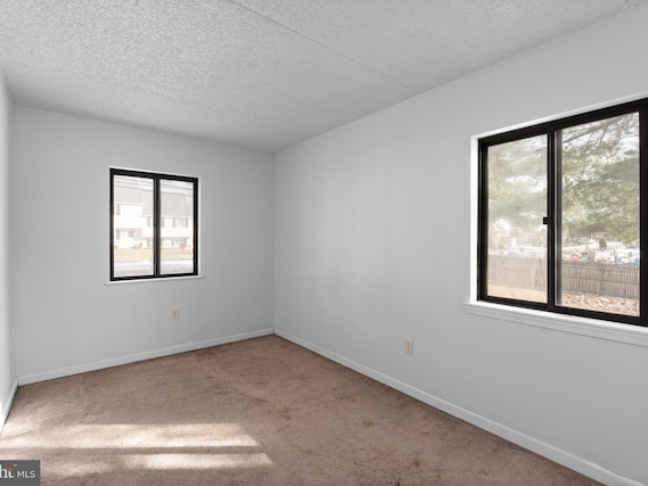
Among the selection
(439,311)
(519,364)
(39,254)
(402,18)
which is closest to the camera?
(402,18)

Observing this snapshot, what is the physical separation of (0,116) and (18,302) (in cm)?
163

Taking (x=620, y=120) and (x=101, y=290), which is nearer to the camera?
(x=620, y=120)

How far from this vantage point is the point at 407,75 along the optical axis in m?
2.61

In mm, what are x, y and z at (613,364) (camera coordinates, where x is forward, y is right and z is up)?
(1911, 1557, -656)

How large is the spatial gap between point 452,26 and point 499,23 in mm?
250

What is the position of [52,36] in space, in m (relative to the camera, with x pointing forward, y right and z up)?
(2.13, -1.61, 1.23)

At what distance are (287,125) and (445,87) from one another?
1.66m

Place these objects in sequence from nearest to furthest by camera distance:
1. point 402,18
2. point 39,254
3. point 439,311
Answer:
point 402,18 → point 439,311 → point 39,254

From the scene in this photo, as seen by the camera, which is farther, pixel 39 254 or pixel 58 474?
pixel 39 254

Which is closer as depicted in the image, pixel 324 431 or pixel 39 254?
pixel 324 431

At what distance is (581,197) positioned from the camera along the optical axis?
2.16 m

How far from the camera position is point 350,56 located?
7.73ft

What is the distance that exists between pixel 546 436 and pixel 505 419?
0.25 meters

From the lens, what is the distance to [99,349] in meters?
3.62

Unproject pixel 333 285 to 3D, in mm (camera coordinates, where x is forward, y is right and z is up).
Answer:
(3904, 100, -462)

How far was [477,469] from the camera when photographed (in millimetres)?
2039

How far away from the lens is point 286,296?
468cm

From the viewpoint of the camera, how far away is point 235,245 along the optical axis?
456 cm

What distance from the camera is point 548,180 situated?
2.28 metres

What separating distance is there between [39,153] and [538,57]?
409cm

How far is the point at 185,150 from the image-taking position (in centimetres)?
412

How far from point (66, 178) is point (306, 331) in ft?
9.67
